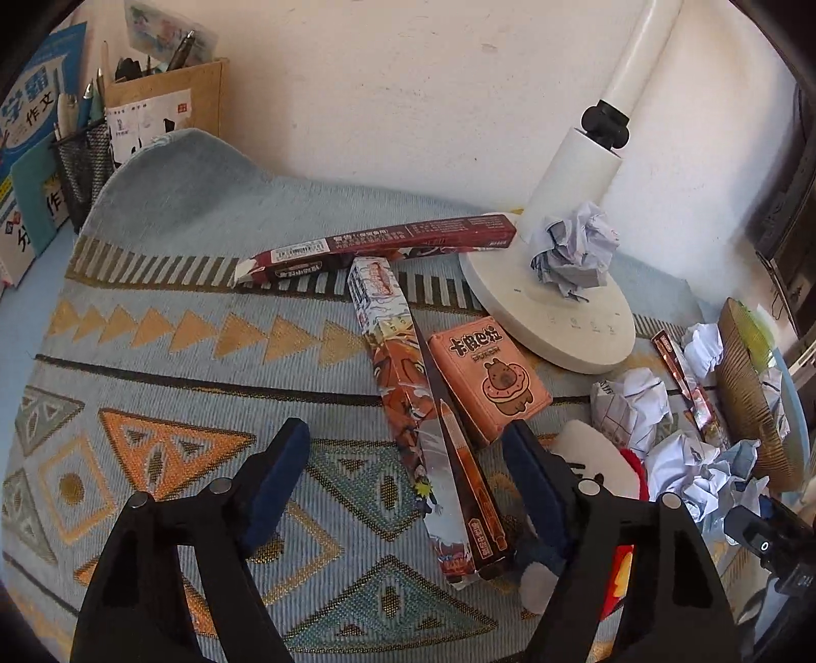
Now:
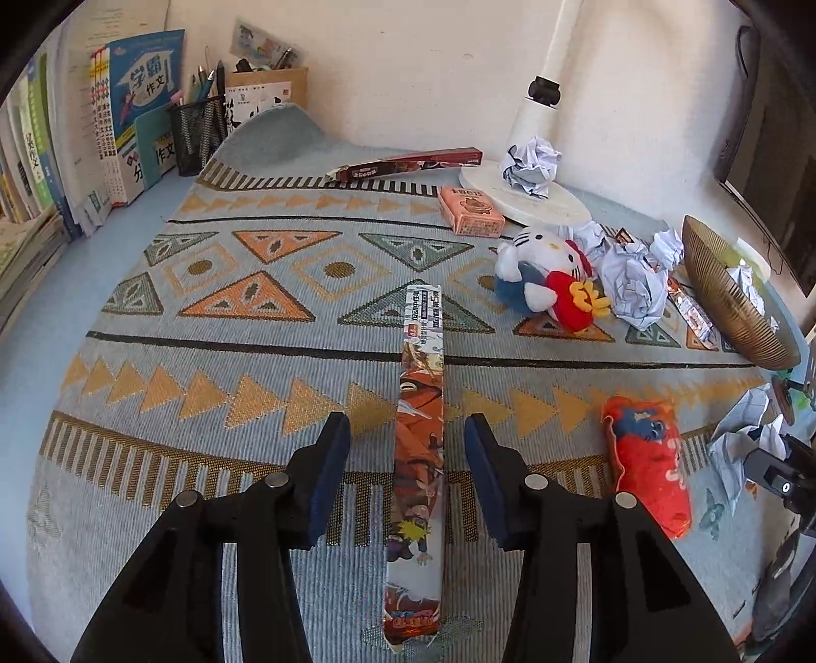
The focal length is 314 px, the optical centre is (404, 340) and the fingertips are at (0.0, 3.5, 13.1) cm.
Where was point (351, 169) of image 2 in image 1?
[273, 269]
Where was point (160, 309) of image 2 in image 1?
[53, 558]
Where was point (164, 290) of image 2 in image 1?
[47, 521]
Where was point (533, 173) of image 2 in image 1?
[584, 275]
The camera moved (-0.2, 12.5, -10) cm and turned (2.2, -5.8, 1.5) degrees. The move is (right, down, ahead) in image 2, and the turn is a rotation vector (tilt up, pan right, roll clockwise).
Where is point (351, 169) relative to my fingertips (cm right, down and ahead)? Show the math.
In image 1: (273, 269)
Lens distortion: too large to triangulate
Depth by eye: about 25.5 cm
Right of the camera: about -4.9 cm
Down from the camera: about -15.7 cm
From the fingertips = (right, down, depth) - fingertips = (-4.9, -15.7, 25.5) - (0.0, 3.5, 13.1) = (-4.9, -19.2, 12.4) cm
Between the fingers? no
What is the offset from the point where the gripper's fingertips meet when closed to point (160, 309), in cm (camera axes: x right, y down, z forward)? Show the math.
In image 1: (53, 558)
Lens distortion: too large to triangulate
Depth by eye: about 15.1 cm
Right of the camera: about -15.2 cm
Down from the camera: about -1.9 cm
From the fingertips = (right, down, depth) - fingertips = (-15.2, -1.9, 15.1) - (0.0, 3.5, 13.1) = (-15.2, -5.4, 2.0) cm
Between the fingers? no
